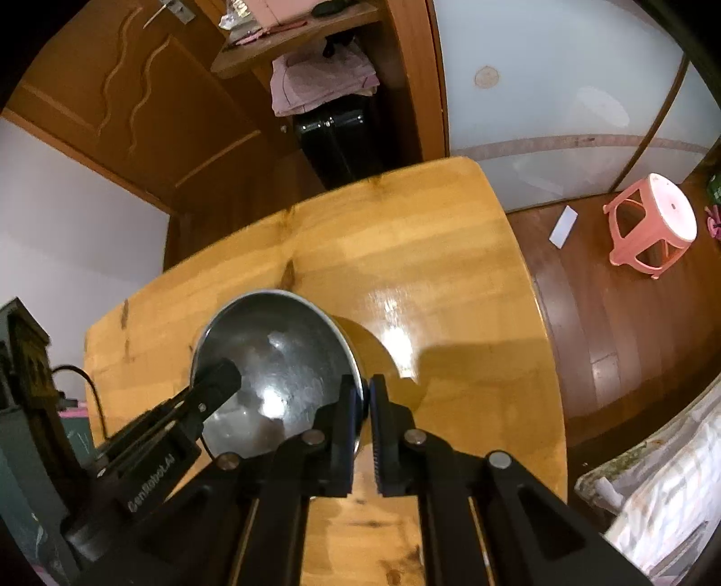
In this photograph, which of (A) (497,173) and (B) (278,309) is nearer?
(B) (278,309)

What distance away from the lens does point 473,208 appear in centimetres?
16.8

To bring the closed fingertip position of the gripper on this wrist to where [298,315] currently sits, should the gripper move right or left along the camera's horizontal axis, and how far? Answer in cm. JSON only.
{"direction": "left", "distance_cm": 3.3}

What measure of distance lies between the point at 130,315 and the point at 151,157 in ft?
3.562

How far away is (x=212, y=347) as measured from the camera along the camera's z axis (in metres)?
0.146

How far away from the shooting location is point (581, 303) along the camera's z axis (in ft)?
2.226

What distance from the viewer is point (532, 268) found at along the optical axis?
2.446 ft

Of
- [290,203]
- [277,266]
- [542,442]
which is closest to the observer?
[542,442]

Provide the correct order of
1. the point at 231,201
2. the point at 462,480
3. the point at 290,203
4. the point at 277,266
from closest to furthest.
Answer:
the point at 462,480
the point at 277,266
the point at 290,203
the point at 231,201

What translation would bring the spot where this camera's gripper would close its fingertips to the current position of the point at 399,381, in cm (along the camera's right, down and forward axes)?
(2.2, 0.6, 3.2)

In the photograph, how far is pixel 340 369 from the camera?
131mm

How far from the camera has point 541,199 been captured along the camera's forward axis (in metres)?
0.724

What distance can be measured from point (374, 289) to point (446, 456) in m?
0.123

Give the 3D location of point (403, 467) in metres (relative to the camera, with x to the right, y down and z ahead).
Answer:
(0.012, 0.047, 0.072)

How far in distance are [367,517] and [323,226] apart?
21.0 centimetres

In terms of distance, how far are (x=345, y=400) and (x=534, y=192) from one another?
0.895 metres

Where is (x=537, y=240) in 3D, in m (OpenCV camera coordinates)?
(0.580, -0.230, 0.751)

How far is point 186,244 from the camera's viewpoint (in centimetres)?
118.7

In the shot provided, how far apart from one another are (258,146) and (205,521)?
130.8 centimetres

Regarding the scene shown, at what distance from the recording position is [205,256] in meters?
0.231

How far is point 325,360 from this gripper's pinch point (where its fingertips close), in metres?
0.023

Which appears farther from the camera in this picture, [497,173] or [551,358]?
[497,173]

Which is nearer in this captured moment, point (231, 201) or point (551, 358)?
point (551, 358)

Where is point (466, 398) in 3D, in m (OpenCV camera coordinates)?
(0.062, 0.051, 0.148)

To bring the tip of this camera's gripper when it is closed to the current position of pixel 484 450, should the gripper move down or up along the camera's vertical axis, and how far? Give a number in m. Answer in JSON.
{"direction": "down", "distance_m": 0.047}

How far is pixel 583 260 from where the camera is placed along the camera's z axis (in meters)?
0.693

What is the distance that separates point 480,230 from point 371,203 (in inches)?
3.11
